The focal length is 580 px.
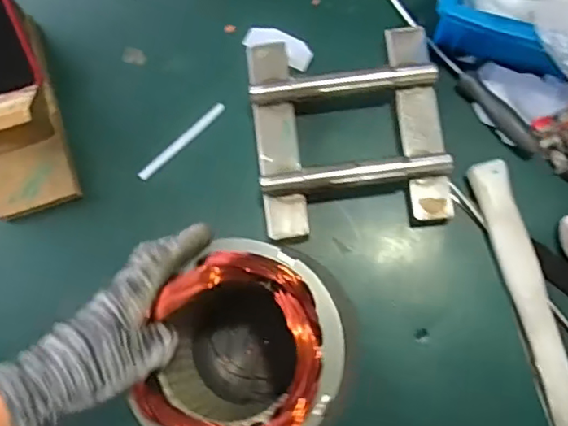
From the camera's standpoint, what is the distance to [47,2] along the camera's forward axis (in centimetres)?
62.9

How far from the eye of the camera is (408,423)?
0.532m

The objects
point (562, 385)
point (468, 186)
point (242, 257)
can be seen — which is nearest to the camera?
point (242, 257)

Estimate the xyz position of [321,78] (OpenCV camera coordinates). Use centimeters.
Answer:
(3.5, -12.7, 55.0)

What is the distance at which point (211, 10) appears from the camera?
621mm

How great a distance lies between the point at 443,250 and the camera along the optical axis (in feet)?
1.796

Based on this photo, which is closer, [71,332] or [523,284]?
[71,332]

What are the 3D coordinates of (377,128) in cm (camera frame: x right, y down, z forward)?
(9.5, -8.5, 58.8)

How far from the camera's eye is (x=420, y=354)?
542 millimetres

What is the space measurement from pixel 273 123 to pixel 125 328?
0.262 meters

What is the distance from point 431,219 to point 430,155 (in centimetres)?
6.0

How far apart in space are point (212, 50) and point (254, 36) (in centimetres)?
4.6

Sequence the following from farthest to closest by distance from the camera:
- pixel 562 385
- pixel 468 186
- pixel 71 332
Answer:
pixel 468 186, pixel 562 385, pixel 71 332

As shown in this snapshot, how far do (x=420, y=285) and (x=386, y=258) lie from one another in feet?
0.136

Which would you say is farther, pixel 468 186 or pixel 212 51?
pixel 212 51

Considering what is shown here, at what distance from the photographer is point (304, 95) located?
1.796 feet

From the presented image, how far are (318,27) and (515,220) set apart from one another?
27.9 cm

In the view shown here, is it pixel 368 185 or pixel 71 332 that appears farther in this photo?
pixel 368 185

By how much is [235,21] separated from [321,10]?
0.091m

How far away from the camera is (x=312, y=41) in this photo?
0.606 m

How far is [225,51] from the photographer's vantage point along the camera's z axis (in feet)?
2.003

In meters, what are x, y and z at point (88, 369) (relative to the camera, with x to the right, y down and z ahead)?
(-0.117, 0.094, 0.352)

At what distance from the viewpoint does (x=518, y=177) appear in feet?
1.872
